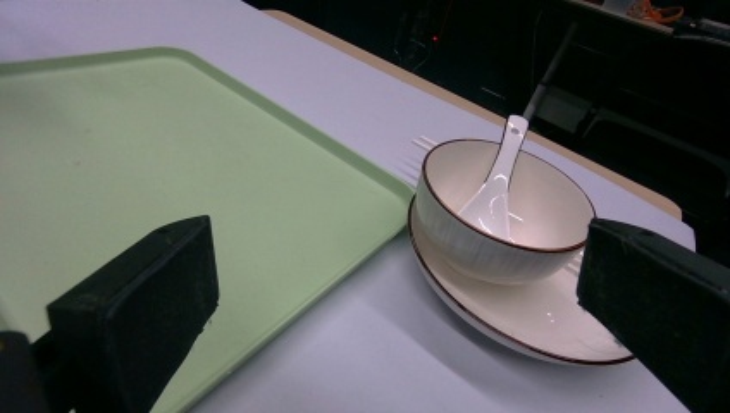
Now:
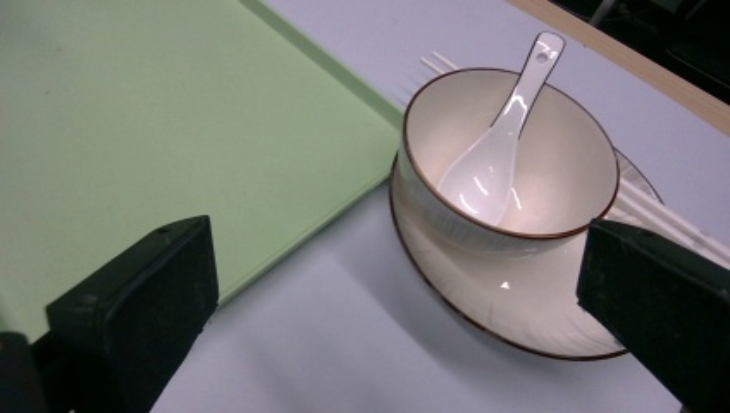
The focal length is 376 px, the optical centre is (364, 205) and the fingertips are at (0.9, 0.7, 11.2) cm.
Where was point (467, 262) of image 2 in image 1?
[482, 296]
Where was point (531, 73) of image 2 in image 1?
[509, 142]
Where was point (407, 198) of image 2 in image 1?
[427, 242]
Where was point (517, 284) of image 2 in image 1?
[526, 312]
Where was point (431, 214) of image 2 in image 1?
[457, 242]
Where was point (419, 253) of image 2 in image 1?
[444, 285]
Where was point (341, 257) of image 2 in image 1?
[370, 300]
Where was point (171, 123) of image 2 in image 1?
[196, 189]
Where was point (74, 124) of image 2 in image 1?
[104, 189]
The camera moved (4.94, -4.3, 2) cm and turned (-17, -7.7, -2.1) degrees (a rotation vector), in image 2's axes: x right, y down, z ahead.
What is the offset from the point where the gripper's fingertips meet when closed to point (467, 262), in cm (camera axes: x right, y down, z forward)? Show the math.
Match in image 1: (482, 296)
Lens distortion: small
With the camera's turn undone = (482, 296) rotated by (17, 7.7, 2.1) degrees = (535, 190)
Parallax in y = 190 - 262 = -72 px
Pixels from centre = 190 - 205 = -15 px
Depth = (focal length × move down - pixels from centre × move ahead) / parallax = (376 × (-4.3) - (-15) × 2) / (-72) = (-1616.8 - (-30)) / (-72) = -1586.8 / (-72) = 22.0 cm
Right of the camera = (x - centre x) × depth / focal length = (467 - 364) × 22.0 / 376 = 6.0 cm
Down from the camera = (y - centre y) × depth / focal length = (262 - 205) × 22.0 / 376 = 3.3 cm
From the fingertips = (right, down, depth) - fingertips = (6.0, 3.3, 22.0) - (0.9, 0.7, 11.2) = (5.1, 2.6, 10.8) cm
Between the fingers? no
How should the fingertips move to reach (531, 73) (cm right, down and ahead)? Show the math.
Match in image 1: (509, 142)
Lens distortion: small
With the camera's turn undone = (509, 142) rotated by (17, 7.7, 2.1) degrees = (595, 16)
Parallax in x = 595 - 531 = 64 px
Pixels from centre = 595 - 364 = 231 px
Depth = (focal length × move right - pixels from centre × move ahead) / parallax = (376 × 4.94 - 231 × 2) / 64 = (1857.44 - 462) / 64 = 1395.44 / 64 = 21.8 cm
Right of the camera = (x - centre x) × depth / focal length = (531 - 364) × 21.8 / 376 = 9.7 cm
Down from the camera = (y - centre y) × depth / focal length = (73 - 205) × 21.8 / 376 = -7.7 cm
From the fingertips = (right, down, depth) - fingertips = (9.7, -7.7, 21.8) - (0.9, 0.7, 11.2) = (8.8, -8.4, 10.6) cm
Between the fingers? no
